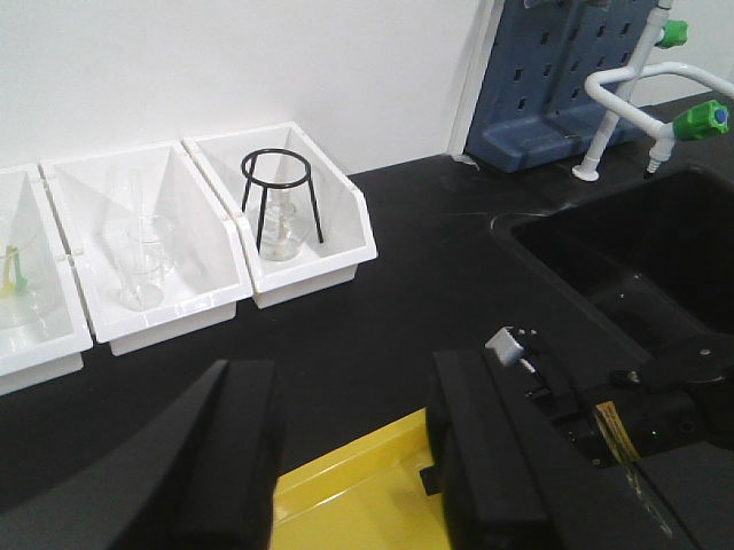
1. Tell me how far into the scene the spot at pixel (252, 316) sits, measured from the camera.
0.644 metres
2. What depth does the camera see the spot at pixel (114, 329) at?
0.532 metres
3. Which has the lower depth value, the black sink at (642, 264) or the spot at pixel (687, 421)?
the spot at pixel (687, 421)
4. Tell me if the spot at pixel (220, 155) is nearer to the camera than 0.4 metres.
no
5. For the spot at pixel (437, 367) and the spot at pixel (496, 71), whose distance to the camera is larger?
the spot at pixel (496, 71)
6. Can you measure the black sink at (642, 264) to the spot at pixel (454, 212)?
0.506 metres
